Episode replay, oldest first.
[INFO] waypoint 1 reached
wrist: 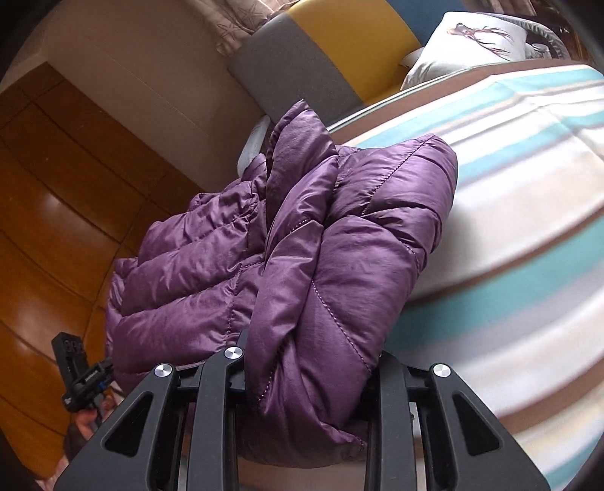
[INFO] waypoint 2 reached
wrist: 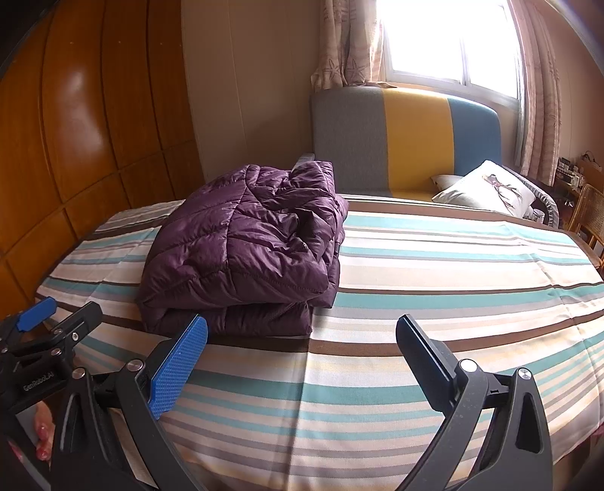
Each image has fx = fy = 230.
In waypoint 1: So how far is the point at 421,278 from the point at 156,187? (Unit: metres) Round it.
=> Approximately 1.66m.
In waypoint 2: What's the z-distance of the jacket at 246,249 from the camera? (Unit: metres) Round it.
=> I'd estimate 0.22m.
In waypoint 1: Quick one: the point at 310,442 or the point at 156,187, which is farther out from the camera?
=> The more distant is the point at 156,187.
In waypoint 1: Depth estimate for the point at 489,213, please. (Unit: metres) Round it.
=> 0.12m.
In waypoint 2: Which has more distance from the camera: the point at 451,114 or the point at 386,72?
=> The point at 386,72 is deeper.
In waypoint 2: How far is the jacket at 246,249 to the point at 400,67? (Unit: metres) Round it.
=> approx 1.54m
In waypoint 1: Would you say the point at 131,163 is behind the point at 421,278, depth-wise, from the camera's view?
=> yes
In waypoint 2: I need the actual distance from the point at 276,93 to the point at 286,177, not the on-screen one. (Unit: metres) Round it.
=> Somewhere around 1.24m.
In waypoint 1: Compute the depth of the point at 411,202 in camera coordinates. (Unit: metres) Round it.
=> About 0.09m from the camera.
